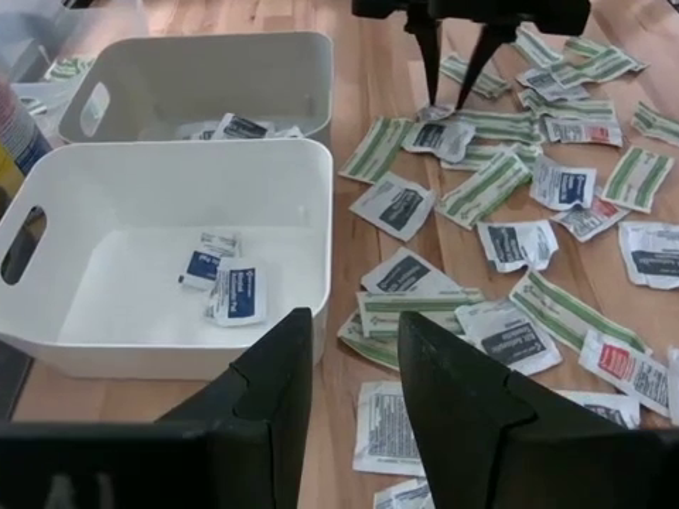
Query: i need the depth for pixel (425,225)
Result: 35.5cm.
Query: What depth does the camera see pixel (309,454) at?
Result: 25.4cm.
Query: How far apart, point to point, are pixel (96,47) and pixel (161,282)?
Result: 36.3cm.
